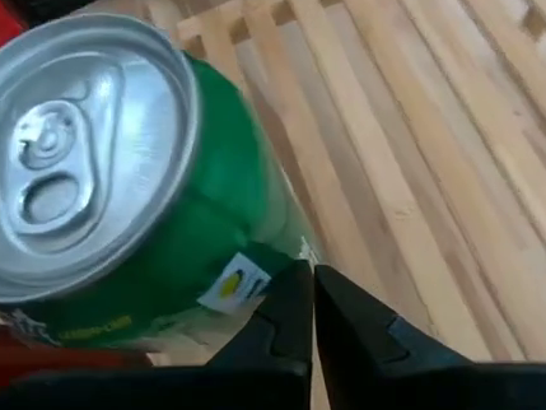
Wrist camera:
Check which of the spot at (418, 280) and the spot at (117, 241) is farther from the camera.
The more distant is the spot at (418, 280).
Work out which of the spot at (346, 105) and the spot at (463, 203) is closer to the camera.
That would be the spot at (463, 203).
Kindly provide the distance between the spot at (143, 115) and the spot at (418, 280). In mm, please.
I get 131 mm.
